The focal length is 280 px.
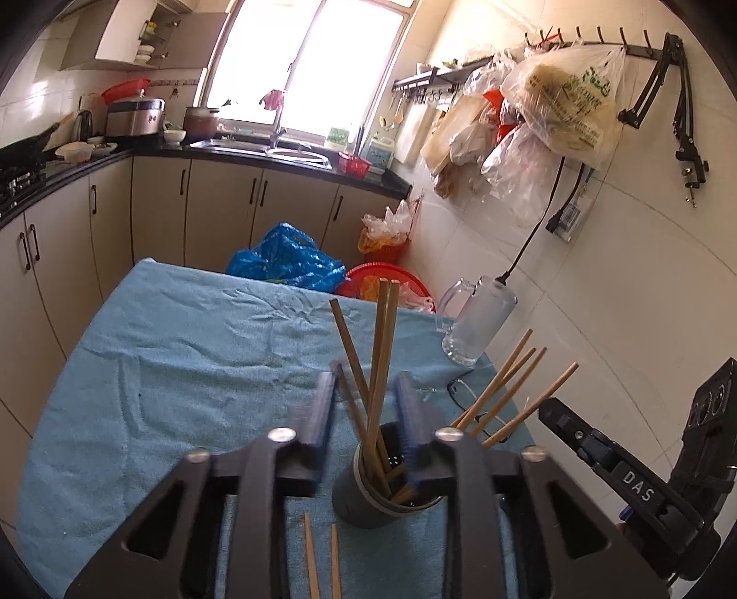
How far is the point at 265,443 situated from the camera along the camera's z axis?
0.250 ft

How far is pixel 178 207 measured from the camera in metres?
1.10

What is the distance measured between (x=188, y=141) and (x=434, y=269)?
1428 mm

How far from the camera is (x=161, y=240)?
1176 millimetres

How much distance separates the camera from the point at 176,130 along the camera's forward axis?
104.5 cm

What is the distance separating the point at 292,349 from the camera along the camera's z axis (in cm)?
38.9

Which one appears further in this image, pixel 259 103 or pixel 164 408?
pixel 259 103

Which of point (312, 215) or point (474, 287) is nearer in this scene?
point (474, 287)

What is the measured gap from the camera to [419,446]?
7.8 centimetres

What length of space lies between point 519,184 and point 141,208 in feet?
5.26

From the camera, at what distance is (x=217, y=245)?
1.28m

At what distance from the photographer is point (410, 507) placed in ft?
0.55

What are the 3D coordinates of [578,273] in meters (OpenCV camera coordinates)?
(0.448, -0.072, 0.474)

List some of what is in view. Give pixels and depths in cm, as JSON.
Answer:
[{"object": "blue towel", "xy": [184, 368], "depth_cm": 28.9}, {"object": "red basin", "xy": [371, 271], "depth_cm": 93.9}, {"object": "blue bag", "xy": [285, 257], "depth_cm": 80.8}, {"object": "dark grey utensil cup", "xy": [368, 502], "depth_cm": 18.0}]

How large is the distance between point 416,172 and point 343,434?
1.29 m

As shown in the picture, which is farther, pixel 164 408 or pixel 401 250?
pixel 401 250

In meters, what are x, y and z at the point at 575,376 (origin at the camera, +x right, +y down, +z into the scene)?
(0.423, 0.141, 0.448)

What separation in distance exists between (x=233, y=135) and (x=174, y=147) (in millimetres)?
504
